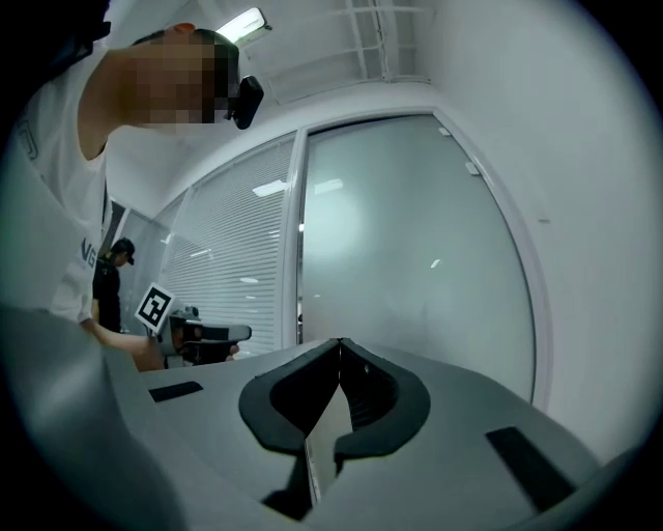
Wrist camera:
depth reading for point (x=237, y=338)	8.4 inches
